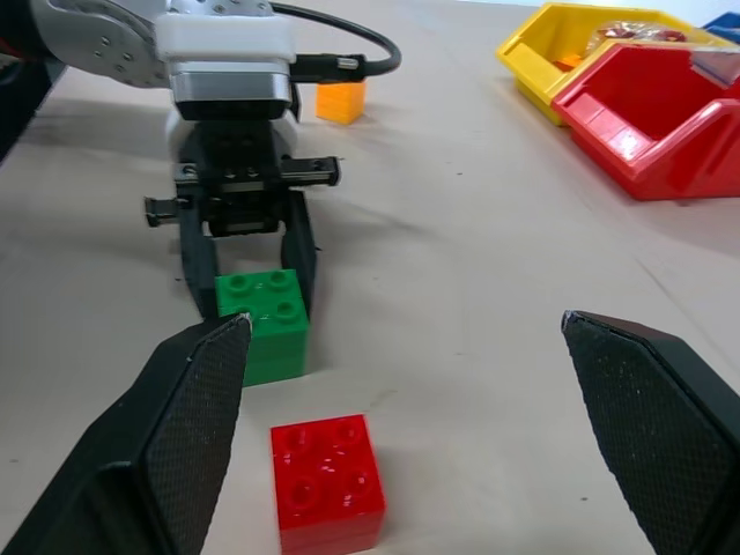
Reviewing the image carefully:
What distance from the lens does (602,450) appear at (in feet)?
0.280

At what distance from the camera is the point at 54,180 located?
27.1 centimetres

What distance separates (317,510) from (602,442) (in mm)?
83

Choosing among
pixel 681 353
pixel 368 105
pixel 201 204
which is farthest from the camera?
pixel 368 105

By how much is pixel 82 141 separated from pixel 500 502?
1.070ft

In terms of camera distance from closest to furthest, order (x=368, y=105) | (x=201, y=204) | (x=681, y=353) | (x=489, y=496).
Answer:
(x=681, y=353)
(x=489, y=496)
(x=201, y=204)
(x=368, y=105)

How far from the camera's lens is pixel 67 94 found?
0.347m

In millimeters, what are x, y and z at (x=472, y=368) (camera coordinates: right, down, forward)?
(49, 41, 207)

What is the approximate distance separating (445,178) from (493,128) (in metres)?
0.105

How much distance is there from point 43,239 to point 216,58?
14.7 centimetres

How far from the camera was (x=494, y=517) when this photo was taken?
0.162 m

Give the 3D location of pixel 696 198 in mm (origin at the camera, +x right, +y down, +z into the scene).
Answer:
(257, -61, 348)

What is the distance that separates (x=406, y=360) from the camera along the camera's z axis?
0.207m

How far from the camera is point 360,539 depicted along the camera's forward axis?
14.5 cm

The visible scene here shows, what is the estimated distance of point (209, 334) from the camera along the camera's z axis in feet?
0.263

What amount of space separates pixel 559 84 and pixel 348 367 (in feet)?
1.091

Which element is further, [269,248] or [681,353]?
[269,248]

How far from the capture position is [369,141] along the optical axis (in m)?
0.343

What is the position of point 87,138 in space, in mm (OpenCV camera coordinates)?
(-187, -95, 307)

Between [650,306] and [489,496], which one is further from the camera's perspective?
[650,306]

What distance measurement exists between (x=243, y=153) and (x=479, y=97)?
11.88 inches

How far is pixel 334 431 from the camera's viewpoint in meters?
0.146

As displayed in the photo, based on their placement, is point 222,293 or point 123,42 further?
point 123,42
